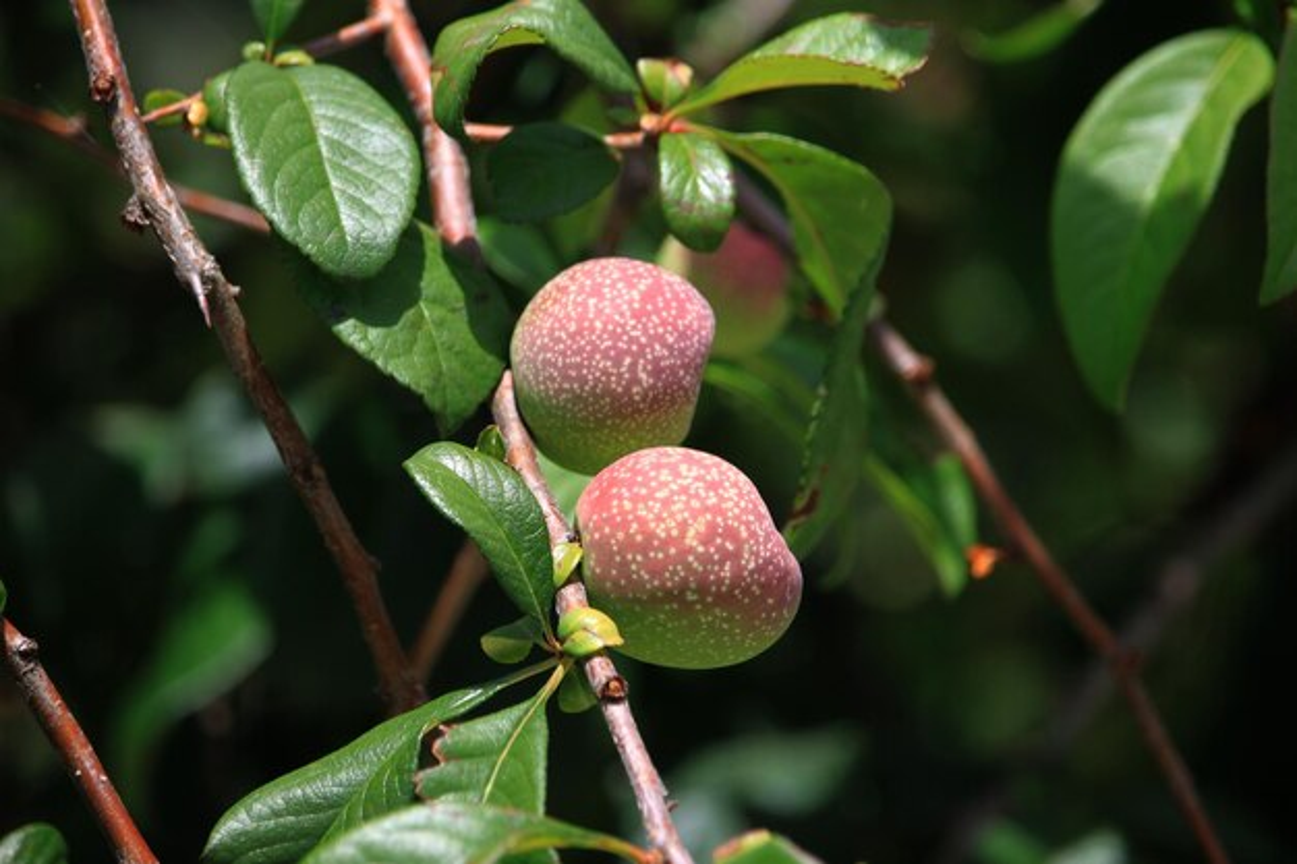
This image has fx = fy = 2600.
(1) Along the viewing direction, how far away is the small leaf located at (x=1142, y=191), in cm? Round it. Tell me briefly.
Solution: About 47 cm.
(2) Need depth of the point at (x=1285, y=695) from the camera. In cm, please. Round it. Tell me briefly.
Solution: Roughly 67 cm.
(3) the depth at the point at (x=577, y=363), in cm? Round it. Tell me briefly.
Solution: Estimated at 39 cm.
(4) Let me know the depth of the point at (x=307, y=632). In cm, please. Round it. Tell me briefly.
Solution: Looks like 55 cm.
(5) How far is the point at (x=400, y=330) from where the picture was taken, in cm? Round it. Answer in a sentence.
Solution: It's about 39 cm away.
